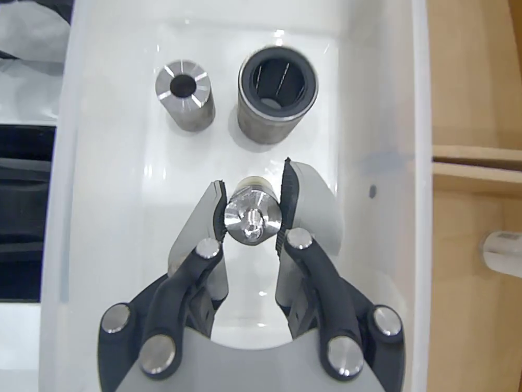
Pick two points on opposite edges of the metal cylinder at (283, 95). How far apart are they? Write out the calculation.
Actual size ≈ 4.9 cm
Edges: (238, 94), (315, 96)
Apparent size = √((315 − 238)² + (96 − 94)²) = 77 px
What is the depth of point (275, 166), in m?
0.226
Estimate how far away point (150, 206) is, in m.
0.213
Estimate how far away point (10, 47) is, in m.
0.763
